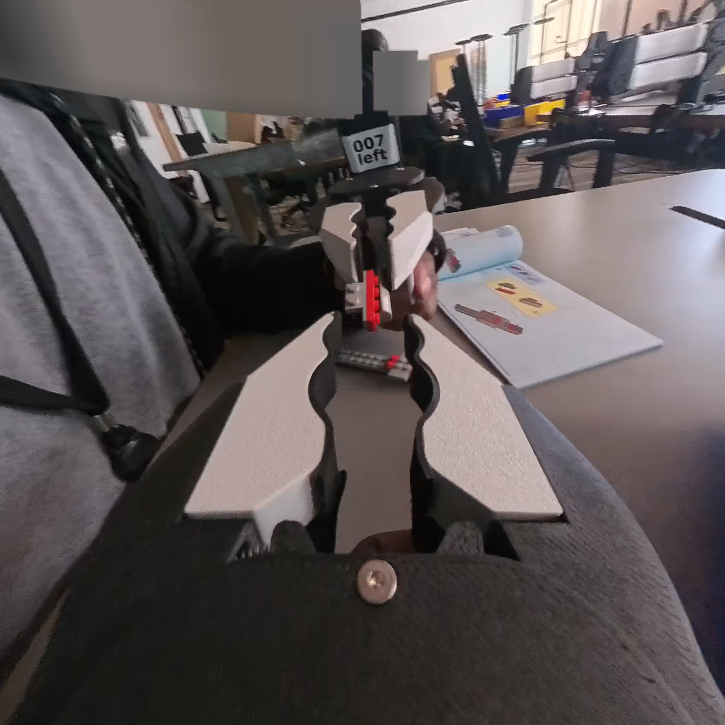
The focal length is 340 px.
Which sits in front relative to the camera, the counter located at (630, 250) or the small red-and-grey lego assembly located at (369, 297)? small red-and-grey lego assembly
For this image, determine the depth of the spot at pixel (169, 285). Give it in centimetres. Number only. 30
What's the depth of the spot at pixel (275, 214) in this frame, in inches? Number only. 146
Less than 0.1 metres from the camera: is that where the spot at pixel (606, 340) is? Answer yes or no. No.
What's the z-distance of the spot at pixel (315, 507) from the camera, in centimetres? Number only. 7
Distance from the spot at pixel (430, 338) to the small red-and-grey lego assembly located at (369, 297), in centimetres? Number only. 5
